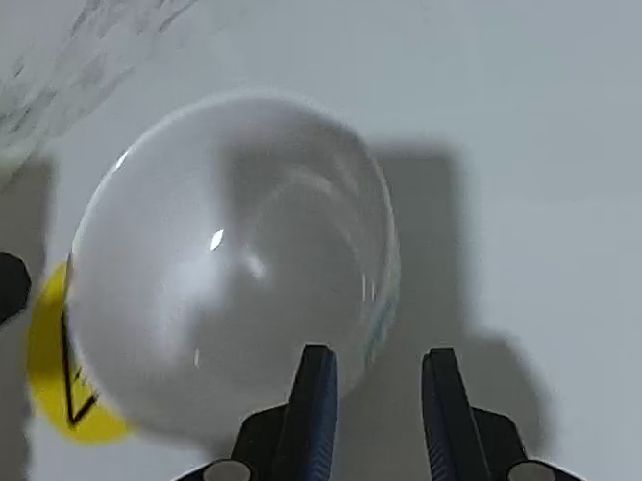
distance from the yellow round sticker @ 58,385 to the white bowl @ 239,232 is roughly 5 inches
